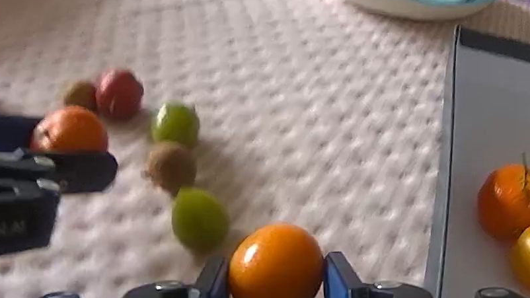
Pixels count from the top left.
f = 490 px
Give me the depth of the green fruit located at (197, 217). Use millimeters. Approx. 219 mm.
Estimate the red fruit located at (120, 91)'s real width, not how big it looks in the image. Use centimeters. Approx. 2.9 cm.
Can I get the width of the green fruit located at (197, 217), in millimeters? Approx. 27 mm.
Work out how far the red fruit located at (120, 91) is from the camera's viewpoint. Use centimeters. Approx. 29.1 cm.
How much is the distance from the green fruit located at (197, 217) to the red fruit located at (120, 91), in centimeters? Approx. 11.5 cm.
